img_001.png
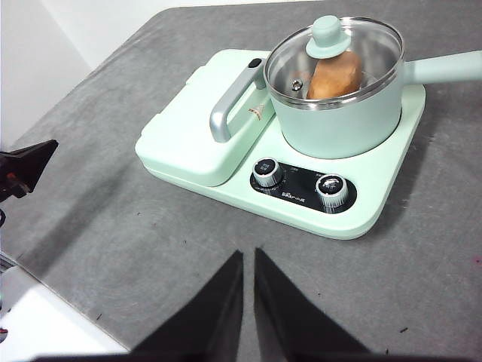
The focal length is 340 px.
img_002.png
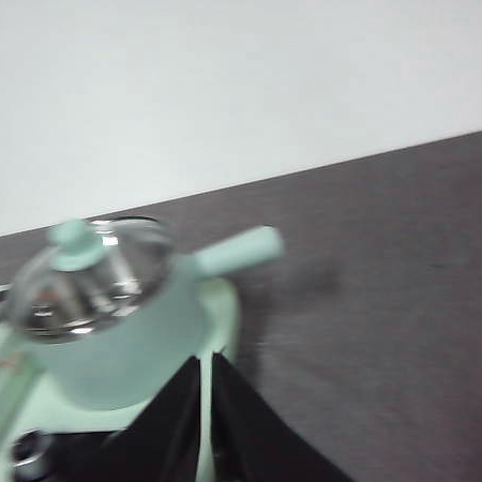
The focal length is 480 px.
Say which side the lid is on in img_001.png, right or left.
Right

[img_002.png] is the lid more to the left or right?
Left

